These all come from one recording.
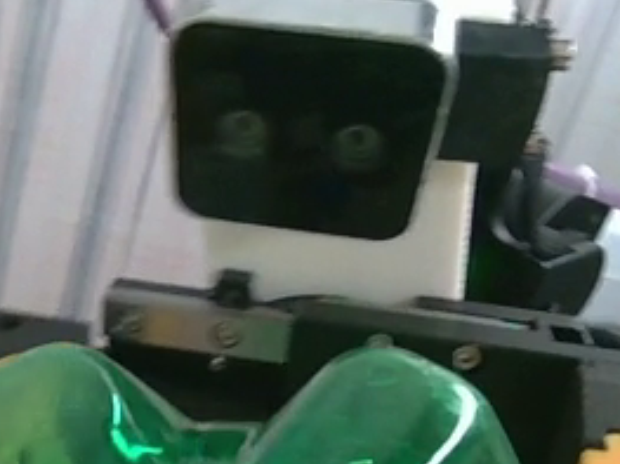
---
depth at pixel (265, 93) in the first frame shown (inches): 5.5
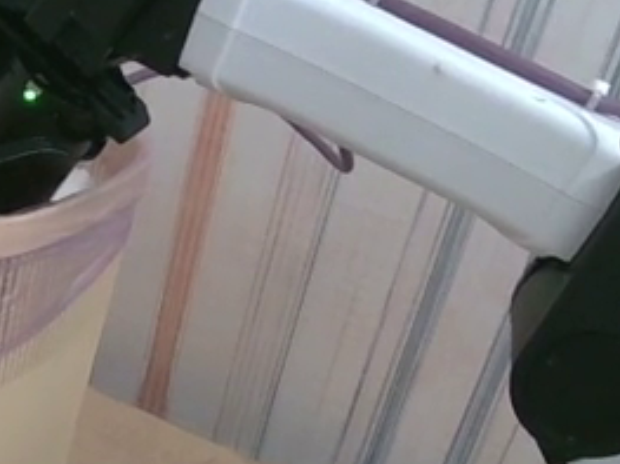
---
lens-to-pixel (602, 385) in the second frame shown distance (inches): 14.8
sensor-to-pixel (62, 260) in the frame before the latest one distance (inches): 29.2
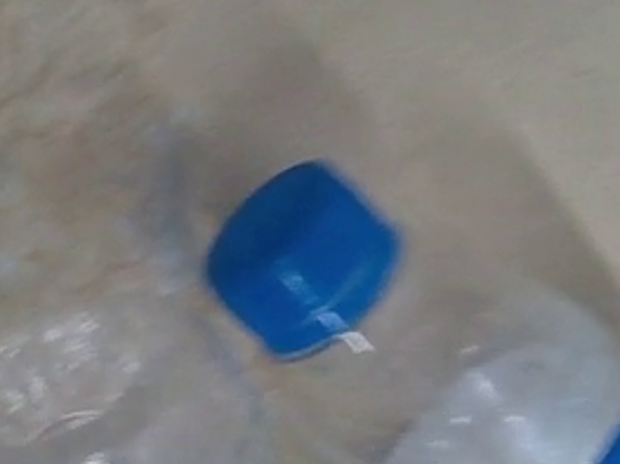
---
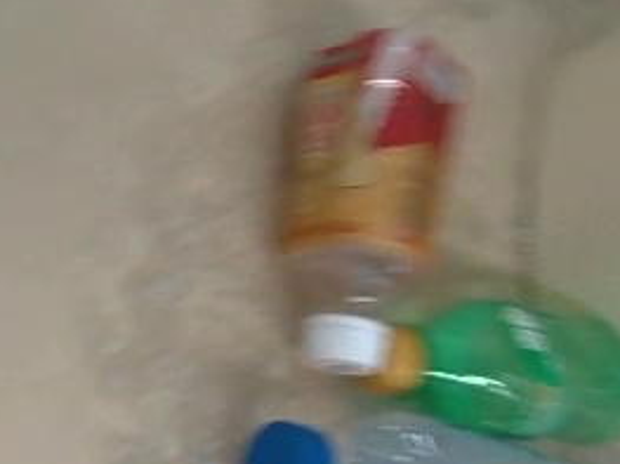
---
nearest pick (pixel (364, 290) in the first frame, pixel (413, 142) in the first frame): pixel (413, 142) in the first frame
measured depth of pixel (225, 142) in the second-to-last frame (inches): 6.9
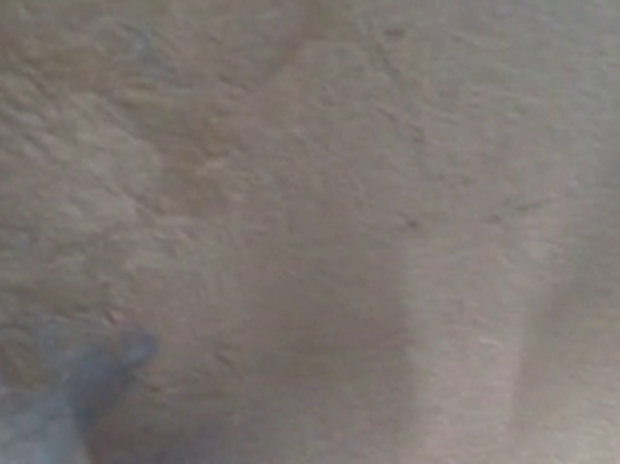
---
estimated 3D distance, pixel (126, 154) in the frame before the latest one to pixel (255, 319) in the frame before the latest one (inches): 3.2
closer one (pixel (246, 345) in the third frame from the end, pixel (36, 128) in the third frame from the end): pixel (36, 128) in the third frame from the end
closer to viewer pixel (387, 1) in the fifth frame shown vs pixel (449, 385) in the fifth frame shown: pixel (387, 1) in the fifth frame shown
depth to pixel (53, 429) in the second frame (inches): 20.8
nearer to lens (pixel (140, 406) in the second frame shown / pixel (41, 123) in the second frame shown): pixel (41, 123) in the second frame shown
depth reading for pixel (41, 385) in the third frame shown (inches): 6.6
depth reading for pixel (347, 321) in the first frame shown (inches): 6.8
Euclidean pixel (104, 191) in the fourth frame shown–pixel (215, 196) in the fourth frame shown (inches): 2.0
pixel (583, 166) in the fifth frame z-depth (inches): 3.6
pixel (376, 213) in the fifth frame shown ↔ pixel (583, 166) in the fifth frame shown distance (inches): 0.8
